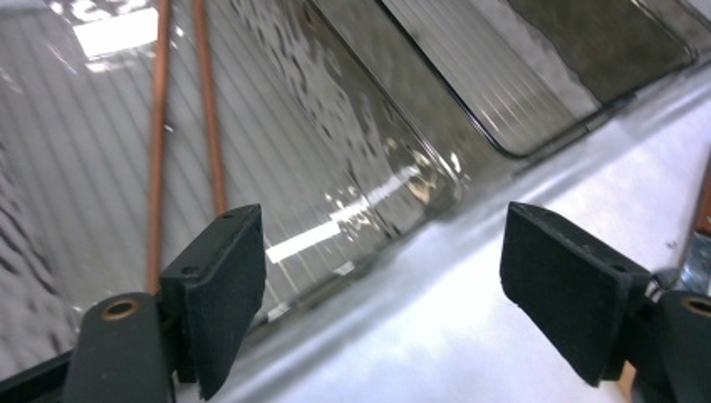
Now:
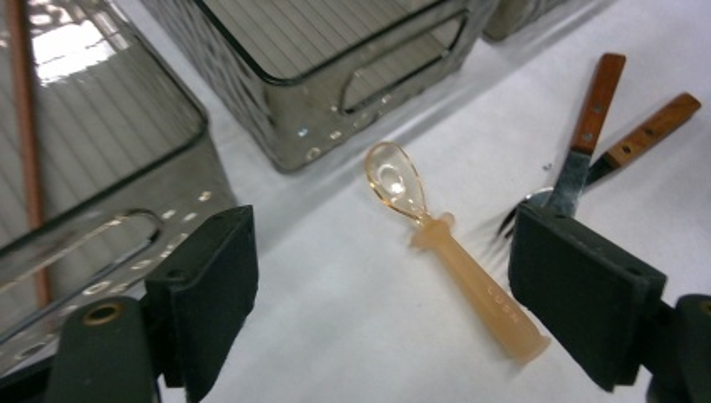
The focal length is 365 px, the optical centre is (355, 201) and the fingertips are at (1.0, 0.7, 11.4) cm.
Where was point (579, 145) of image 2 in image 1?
[705, 228]
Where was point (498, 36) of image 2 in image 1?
[623, 111]
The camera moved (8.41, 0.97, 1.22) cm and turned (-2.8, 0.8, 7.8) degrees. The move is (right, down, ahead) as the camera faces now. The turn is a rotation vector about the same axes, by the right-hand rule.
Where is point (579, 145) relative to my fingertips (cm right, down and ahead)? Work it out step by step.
Same point in image 1: (705, 228)
Lens distortion: small
Corrected for the turn = (705, 228) rotated by (2.8, -0.8, -7.8) degrees = (695, 163)
Disparity in x = 695 - 579 = 116 px
Pixels from centre = 695 - 355 = 340 px
Depth = (focal length × move right - pixels from centre × move ahead) / disparity = (365 × 8.41 - 340 × 1.22) / 116 = (3069.65 - 414.8) / 116 = 2654.85 / 116 = 22.9 cm
Right of the camera ≈ 14.2 cm
Down from the camera ≈ -3.6 cm
Offset = (right, down, depth) - fingertips = (14.2, -3.6, 22.9) - (1.0, 0.7, 11.4) = (13.2, -4.3, 11.5) cm
Between the fingers? no
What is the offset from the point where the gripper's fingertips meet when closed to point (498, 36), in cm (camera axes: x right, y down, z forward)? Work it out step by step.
Same point in image 1: (623, 111)
Lens distortion: small
Corrected for the turn = (623, 111) rotated by (2.8, -0.8, -7.8) degrees = (603, 57)
Disparity in x = 603 - 498 = 105 px
Pixels from centre = 603 - 355 = 248 px
Depth = (focal length × move right - pixels from centre × move ahead) / disparity = (365 × 8.41 - 248 × 1.22) / 105 = (3069.65 - 302.56) / 105 = 2767.09 / 105 = 26.4 cm
Right of the camera ≈ 10.5 cm
Down from the camera ≈ -12.1 cm
Offset = (right, down, depth) - fingertips = (10.5, -12.1, 26.4) - (1.0, 0.7, 11.4) = (9.5, -12.8, 15.0) cm
Between the fingers? no
